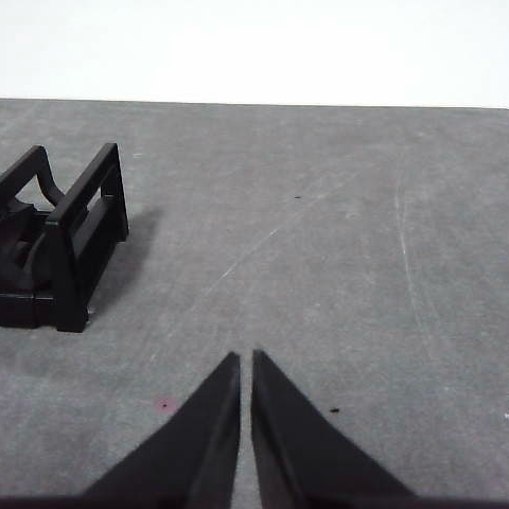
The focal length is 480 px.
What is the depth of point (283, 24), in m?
0.634
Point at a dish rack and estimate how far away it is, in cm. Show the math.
Location: (14, 239)
Opposite edges: (12, 163), (12, 327)
Size in pixels = 327 - 163 = 164 px
Physical size ≈ 10.5 cm
Distance from the camera = focal length × physical size / size in pixels = 480 × 10.5 / 164 = 30.7 cm
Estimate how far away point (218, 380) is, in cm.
10.3
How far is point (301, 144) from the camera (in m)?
0.563
